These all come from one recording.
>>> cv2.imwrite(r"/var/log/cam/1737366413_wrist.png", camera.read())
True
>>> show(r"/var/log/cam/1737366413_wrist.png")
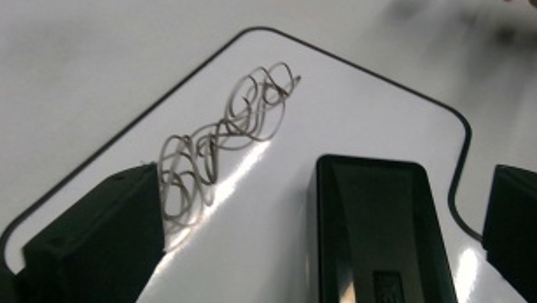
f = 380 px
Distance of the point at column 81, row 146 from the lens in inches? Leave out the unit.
8

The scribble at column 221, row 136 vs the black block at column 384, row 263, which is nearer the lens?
black block

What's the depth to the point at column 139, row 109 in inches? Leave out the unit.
8

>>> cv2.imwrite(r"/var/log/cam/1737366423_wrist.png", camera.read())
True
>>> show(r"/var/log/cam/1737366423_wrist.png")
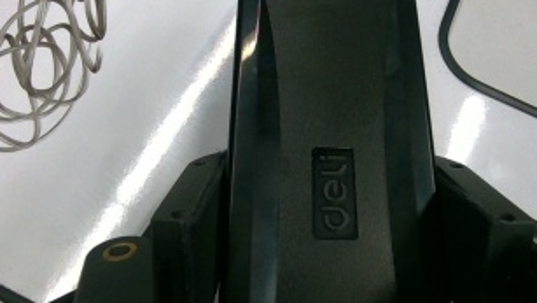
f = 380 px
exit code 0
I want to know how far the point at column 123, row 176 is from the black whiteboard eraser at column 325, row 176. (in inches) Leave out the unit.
3

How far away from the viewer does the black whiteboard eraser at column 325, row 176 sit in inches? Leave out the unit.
3

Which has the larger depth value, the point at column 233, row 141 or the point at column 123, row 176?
point at column 123, row 176

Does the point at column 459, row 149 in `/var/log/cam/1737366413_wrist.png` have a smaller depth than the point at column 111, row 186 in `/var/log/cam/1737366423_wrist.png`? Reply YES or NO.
NO

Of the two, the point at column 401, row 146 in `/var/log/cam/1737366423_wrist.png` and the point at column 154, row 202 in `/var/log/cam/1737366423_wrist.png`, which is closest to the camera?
point at column 401, row 146 in `/var/log/cam/1737366423_wrist.png`

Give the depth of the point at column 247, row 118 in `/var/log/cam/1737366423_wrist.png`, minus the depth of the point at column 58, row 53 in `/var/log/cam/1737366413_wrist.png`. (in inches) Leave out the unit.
-6

